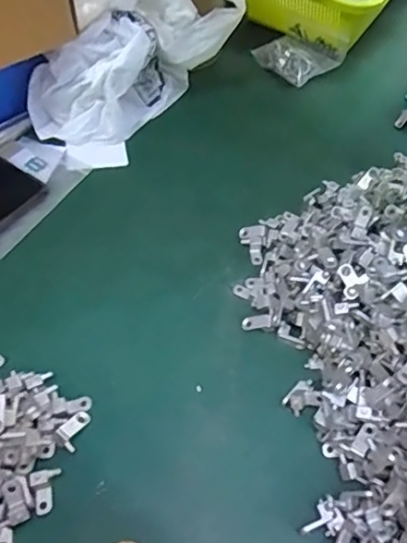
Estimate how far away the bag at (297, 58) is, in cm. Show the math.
Edges: (250, 52), (345, 55)
Physical size ≈ 11.1 cm
Apparent size = √((345 - 250)² + (55 - 52)²) = 95 px
Focal length ≈ 530 px
Depth = focal length · physical size / apparent size = 530 · 11.1 / 95 = 61.9 cm
